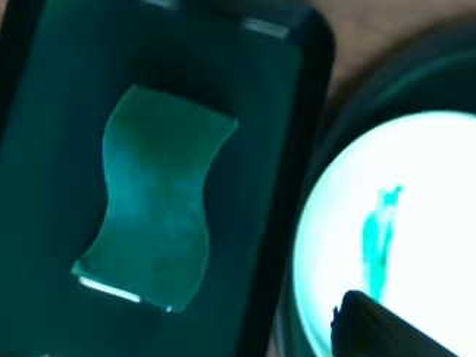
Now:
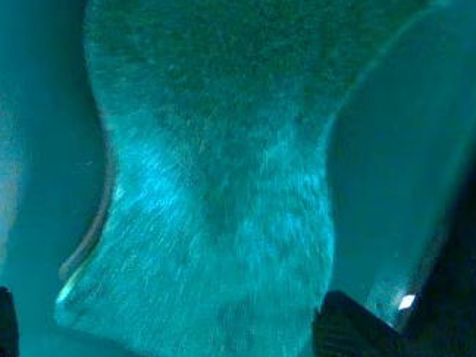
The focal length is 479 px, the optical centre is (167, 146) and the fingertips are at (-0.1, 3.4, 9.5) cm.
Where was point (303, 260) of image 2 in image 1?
[195, 242]
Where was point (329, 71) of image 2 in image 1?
[196, 152]
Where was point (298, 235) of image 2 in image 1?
[192, 230]
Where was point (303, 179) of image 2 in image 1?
[193, 204]
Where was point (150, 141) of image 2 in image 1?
[125, 186]
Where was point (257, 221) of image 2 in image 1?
[173, 220]
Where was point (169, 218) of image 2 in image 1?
[132, 219]
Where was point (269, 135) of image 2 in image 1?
[177, 182]
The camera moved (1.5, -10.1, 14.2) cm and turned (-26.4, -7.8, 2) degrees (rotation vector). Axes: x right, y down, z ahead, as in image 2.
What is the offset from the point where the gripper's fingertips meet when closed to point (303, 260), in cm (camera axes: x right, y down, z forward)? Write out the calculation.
In image 1: (195, 242)
Lens distortion: small
With the camera's turn undone = (195, 242) rotated by (26.4, 7.8, -2) degrees = (263, 14)
Parallax in y = 14 − 260 = -246 px
Pixels from centre = 14 − 146 = -132 px
Depth = (focal length × move down − pixels from centre × move ahead) / parallax = (479 × (-10.1) − (-132) × 14.2) / (-246) = (-4837.9 − (-1874.4)) / (-246) = -2963.5 / (-246) = 12.0 cm
Right of the camera = (x − centre x) × depth / focal length = (303 − 167) × 12.0 / 479 = 3.4 cm
Down from the camera = (y − centre y) × depth / focal length = (260 − 146) × 12.0 / 479 = 2.9 cm
Offset = (right, down, depth) − fingertips = (3.4, 2.9, 12.0) − (-0.1, 3.4, 9.5) = (3.5, -0.5, 2.5) cm
Between the fingers? no
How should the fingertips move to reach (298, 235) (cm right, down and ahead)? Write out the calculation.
In image 1: (192, 230)
Lens distortion: small
With the camera's turn undone = (192, 230) rotated by (26.4, 7.8, -2) degrees = (260, 2)
Parallax in y = 2 − 235 = -233 px
Pixels from centre = 2 − 146 = -144 px
Depth = (focal length × move down − pixels from centre × move ahead) / parallax = (479 × (-10.1) − (-144) × 14.2) / (-233) = (-4837.9 − (-2044.8)) / (-233) = -2793.1 / (-233) = 12.0 cm
Right of the camera = (x − centre x) × depth / focal length = (298 − 167) × 12.0 / 479 = 3.3 cm
Down from the camera = (y − centre y) × depth / focal length = (235 − 146) × 12.0 / 479 = 2.2 cm
Offset = (right, down, depth) − fingertips = (3.3, 2.2, 12.0) − (-0.1, 3.4, 9.5) = (3.4, -1.2, 2.5) cm
Between the fingers? no
